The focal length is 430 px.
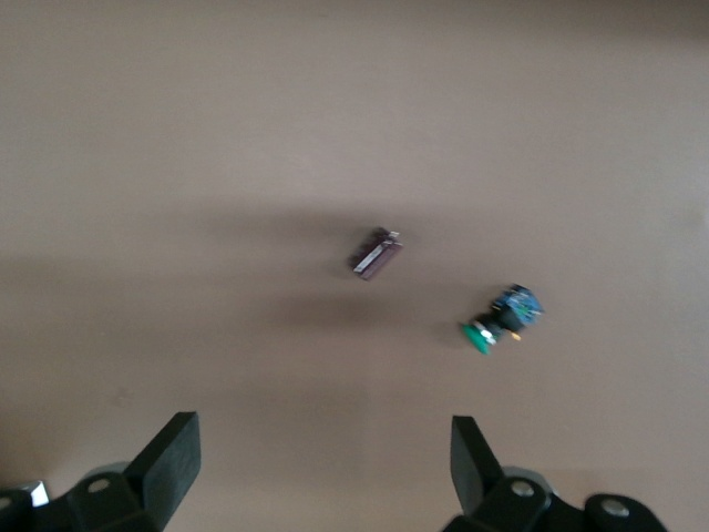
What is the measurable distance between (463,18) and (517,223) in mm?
209

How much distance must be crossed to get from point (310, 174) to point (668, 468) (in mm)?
545

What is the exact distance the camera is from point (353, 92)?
1.375ft

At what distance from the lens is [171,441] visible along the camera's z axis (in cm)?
12.7

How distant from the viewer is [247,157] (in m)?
0.427

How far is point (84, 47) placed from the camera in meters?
0.403

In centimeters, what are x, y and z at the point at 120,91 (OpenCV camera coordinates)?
(-23.0, -17.1, 41.1)

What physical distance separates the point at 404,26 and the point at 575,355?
39.3 cm

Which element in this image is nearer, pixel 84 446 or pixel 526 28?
pixel 526 28

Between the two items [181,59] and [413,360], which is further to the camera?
[413,360]

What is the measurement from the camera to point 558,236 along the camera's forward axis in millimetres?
453

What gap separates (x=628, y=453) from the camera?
507 mm

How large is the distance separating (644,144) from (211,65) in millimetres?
443

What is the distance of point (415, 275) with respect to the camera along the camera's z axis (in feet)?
1.494

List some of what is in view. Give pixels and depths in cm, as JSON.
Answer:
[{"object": "green-capped button", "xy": [499, 323], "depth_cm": 44.8}]

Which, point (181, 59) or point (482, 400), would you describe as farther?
point (482, 400)

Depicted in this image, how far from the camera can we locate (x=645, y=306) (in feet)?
1.548

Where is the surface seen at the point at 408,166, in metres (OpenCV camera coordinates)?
(0.051, -0.102, 0.434)
